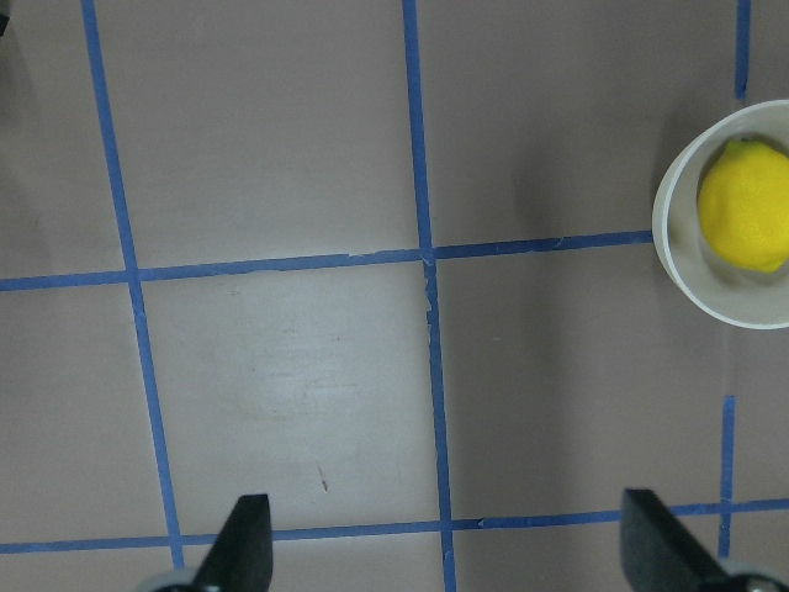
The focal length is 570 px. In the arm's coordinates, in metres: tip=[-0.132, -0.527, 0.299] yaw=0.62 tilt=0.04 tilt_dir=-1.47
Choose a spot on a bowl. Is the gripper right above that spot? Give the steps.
Bowl: at (746, 299)
Spot straight below the gripper: (422, 314)
Gap right in the picture ≈ 0.242 m
Gap up in the picture ≈ 0.012 m
Picture right, in the arm's axes = (cos(yaw), sin(yaw)) = (cos(0.62), sin(0.62)) = (0.814, 0.581)
Picture up, in the arm's axes = (-sin(yaw), cos(yaw)) = (-0.581, 0.814)
Move = gap right × picture right + gap up × picture up = 0.242 × (0.814, 0.581) + 0.012 × (-0.581, 0.814) = (0.190, 0.150) m
Target = tip + move = (-0.132, -0.527) + (0.190, 0.150) = (0.058, -0.377) m
Length of the move = √(0.190² + 0.150²) = 0.242 m
Lined up (within 0.02 m)? 0.242 ≥ 0.02, so no
